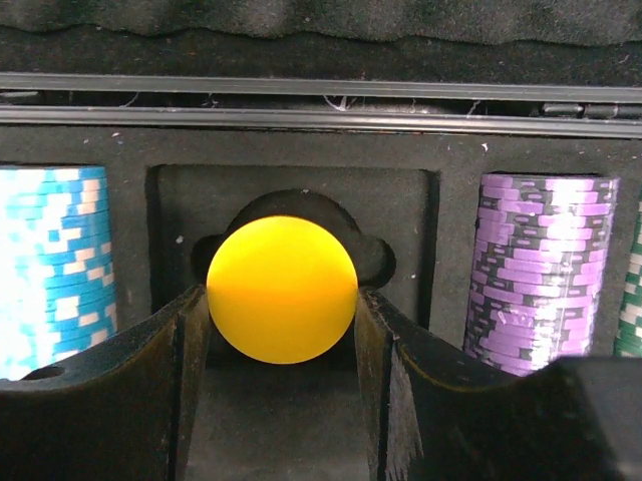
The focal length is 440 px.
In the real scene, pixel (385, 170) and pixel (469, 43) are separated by 4.5 cm, point to point.
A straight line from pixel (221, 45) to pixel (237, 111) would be 2.0 cm long.
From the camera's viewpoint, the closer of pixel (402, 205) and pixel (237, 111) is pixel (237, 111).
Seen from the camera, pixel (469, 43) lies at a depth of 13.2 cm.
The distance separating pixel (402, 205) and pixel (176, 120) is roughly 7.6 cm.
